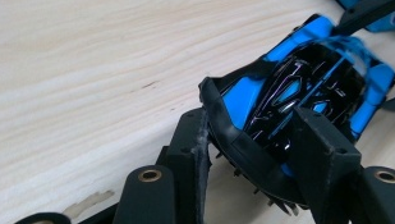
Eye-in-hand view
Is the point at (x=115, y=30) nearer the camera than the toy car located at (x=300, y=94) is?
no
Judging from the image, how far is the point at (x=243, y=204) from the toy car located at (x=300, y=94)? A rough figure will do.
8 cm
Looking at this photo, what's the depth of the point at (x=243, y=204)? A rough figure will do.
15 cm
